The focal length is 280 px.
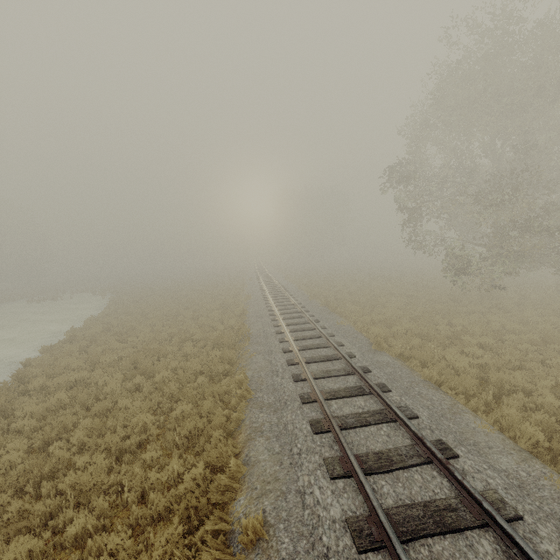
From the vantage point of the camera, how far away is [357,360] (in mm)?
9820

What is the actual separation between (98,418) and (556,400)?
11960mm

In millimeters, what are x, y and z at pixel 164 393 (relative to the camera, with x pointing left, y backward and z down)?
(3788, -9219, 3731)

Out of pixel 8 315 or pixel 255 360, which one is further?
pixel 8 315

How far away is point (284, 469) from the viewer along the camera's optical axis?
5488 mm

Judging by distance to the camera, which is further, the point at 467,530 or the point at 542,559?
the point at 467,530

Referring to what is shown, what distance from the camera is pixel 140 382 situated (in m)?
10.2

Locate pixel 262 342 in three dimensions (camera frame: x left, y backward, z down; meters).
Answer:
(0.83, -12.88, 2.88)

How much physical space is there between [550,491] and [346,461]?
328 centimetres

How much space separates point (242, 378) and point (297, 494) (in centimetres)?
457

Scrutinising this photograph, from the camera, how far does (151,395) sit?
29.9ft

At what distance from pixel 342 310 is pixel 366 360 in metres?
8.47

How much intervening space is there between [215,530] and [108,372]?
28.1ft

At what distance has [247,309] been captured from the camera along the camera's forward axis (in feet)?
67.6

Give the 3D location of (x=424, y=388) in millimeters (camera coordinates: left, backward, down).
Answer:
(-4137, -8000, 3112)

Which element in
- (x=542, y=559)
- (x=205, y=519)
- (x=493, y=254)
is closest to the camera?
(x=542, y=559)

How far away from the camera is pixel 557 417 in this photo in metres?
6.74

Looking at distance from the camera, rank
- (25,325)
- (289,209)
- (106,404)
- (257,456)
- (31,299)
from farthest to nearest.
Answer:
1. (289,209)
2. (31,299)
3. (25,325)
4. (106,404)
5. (257,456)

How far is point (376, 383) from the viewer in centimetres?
807

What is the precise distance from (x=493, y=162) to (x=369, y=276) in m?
16.2
